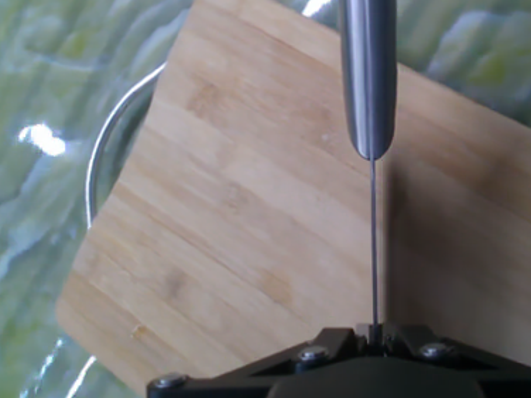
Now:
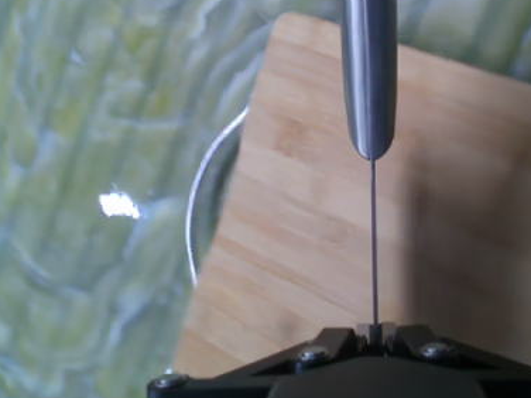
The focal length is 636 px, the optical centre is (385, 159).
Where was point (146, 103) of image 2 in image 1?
[63, 42]
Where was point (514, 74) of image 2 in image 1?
[428, 72]
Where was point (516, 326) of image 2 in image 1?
[391, 310]
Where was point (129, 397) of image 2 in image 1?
[7, 329]
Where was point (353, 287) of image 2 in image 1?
[245, 254]
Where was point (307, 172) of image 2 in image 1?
[215, 136]
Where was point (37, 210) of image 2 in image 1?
out of view
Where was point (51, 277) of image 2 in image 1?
out of view
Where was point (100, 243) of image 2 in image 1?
out of view
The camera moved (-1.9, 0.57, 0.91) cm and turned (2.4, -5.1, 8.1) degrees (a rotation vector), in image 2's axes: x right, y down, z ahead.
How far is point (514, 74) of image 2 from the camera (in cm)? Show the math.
In image 1: (428, 72)
Lens distortion: small
Without the rotation = (428, 72) rotated by (-2.4, 5.1, -8.1) degrees = (474, 89)
Shift in x = 474 − 514 = -40 px
Pixels from centre = 474 − 385 = 89 px
Depth = (focal length × move right − pixels from centre × move ahead) ÷ shift = (636 × (-1.9) − 89 × 0.91) ÷ (-40) = (-1208.4 − 80.99) ÷ (-40) = -1289.39 ÷ (-40) = 32.2 cm
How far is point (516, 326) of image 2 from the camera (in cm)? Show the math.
In image 1: (391, 310)
Lens distortion: small
Without the rotation = (391, 310) rotated by (-2.4, 5.1, -8.1) degrees = (472, 333)
Shift in x = 472 − 516 = -44 px
Pixels from centre = 472 − 385 = 87 px
Depth = (focal length × move right − pixels from centre × move ahead) ÷ shift = (636 × (-1.9) − 87 × 0.91) ÷ (-44) = (-1208.4 − 79.17) ÷ (-44) = -1287.57 ÷ (-44) = 29.3 cm
